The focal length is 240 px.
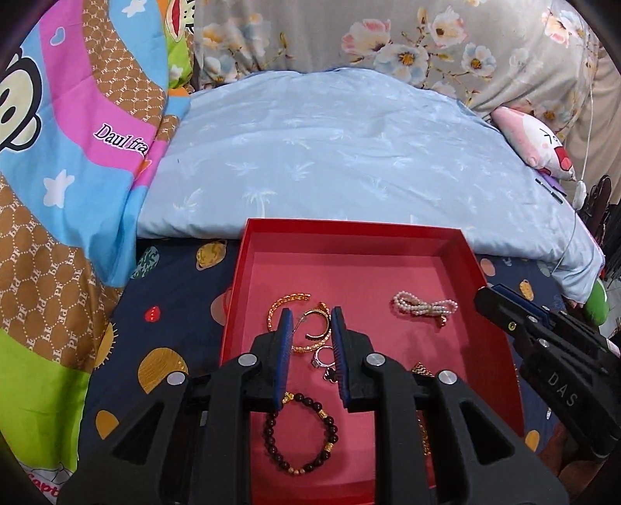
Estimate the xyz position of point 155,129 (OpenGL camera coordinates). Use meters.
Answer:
(-0.274, 0.216, -0.315)

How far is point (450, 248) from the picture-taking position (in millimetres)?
254

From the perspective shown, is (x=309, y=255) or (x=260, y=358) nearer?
(x=260, y=358)

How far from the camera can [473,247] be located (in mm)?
262

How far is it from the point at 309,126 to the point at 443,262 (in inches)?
13.19

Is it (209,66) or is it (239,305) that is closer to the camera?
(239,305)

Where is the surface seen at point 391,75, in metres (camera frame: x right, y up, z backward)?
(0.322, 0.706, -0.724)

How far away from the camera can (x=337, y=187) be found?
29.5cm

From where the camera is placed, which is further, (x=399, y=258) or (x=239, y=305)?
(x=399, y=258)

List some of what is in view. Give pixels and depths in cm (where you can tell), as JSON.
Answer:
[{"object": "red tray", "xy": [349, 227], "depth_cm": 23.7}, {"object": "gold hoop earring", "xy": [325, 328]}, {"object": "small ring", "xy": [322, 356]}, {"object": "gold chain bracelet", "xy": [280, 307]}]

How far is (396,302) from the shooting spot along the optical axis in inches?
8.80

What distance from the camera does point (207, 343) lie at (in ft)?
0.630

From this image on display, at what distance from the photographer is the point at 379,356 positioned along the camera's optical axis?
0.076 m

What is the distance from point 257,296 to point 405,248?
0.561 ft

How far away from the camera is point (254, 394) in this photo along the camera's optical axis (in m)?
0.063

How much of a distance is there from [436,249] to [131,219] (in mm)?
378

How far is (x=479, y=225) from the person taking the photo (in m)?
0.274

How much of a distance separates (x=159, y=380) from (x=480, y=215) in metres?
0.446
